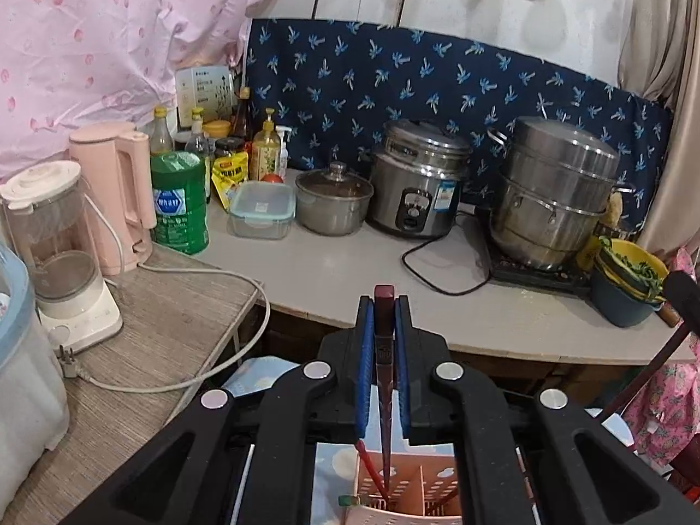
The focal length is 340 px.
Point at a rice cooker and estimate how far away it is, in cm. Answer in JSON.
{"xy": [420, 164], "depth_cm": 74.9}
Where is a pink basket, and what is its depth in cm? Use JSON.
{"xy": [414, 478], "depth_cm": 25.2}
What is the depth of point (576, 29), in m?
0.878
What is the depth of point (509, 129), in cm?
94.3
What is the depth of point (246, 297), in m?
0.501
